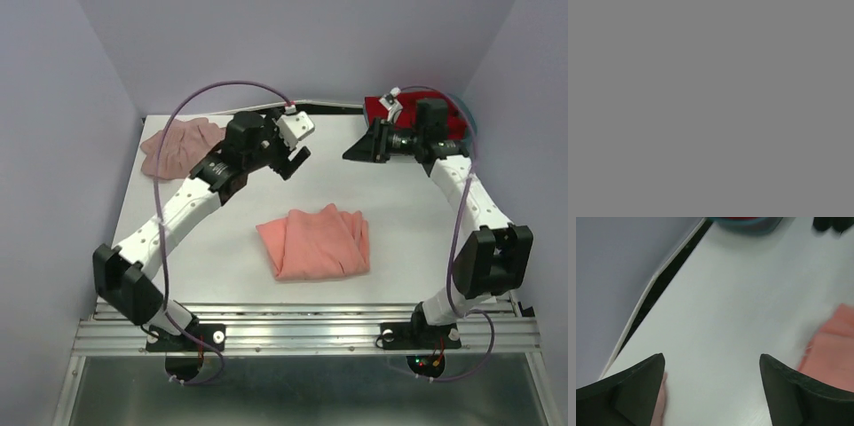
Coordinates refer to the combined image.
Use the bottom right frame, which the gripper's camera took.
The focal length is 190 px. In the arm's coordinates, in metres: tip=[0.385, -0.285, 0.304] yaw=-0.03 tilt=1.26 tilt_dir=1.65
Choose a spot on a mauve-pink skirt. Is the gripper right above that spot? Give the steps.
Mauve-pink skirt: pixel (659, 412)
Going straight down, the gripper lands at: (762, 388)
Error right in the image ≈ -0.250 m
Error up in the image ≈ -0.048 m
Image right, in the arm's axes = (cos(yaw), sin(yaw)) = (cos(-0.03), sin(-0.03)) = (1.000, -0.030)
Image up, in the arm's axes = (-sin(yaw), cos(yaw)) = (0.030, 1.000)
Move = error right × image right + error up × image up = -0.250 × (1.000, -0.030) + (-0.048) × (0.030, 1.000) = (-0.251, -0.041) m
Target = tip + move = (0.385, -0.285) + (-0.251, -0.041) = (0.134, -0.326) m
Distance to move = √((-0.251)² + (-0.041)²) = 0.254 m
Lined up (within 0.02 m)? 0.254 ≥ 0.02, so no
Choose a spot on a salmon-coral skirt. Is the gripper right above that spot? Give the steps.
Salmon-coral skirt: pixel (844, 348)
Going straight down, the gripper lands at: (762, 388)
Error right in the image ≈ 0.161 m
Error up in the image ≈ 0.063 m
Image right, in the arm's axes = (cos(yaw), sin(yaw)) = (cos(-0.03), sin(-0.03)) = (1.000, -0.030)
Image up, in the arm's axes = (-sin(yaw), cos(yaw)) = (0.030, 1.000)
Move = error right × image right + error up × image up = 0.161 × (1.000, -0.030) + 0.063 × (0.030, 1.000) = (0.163, 0.058) m
Target = tip + move = (0.385, -0.285) + (0.163, 0.058) = (0.548, -0.227) m
Distance to move = √(0.163² + 0.058²) = 0.173 m
Lined up (within 0.02 m)? 0.173 ≥ 0.02, so no
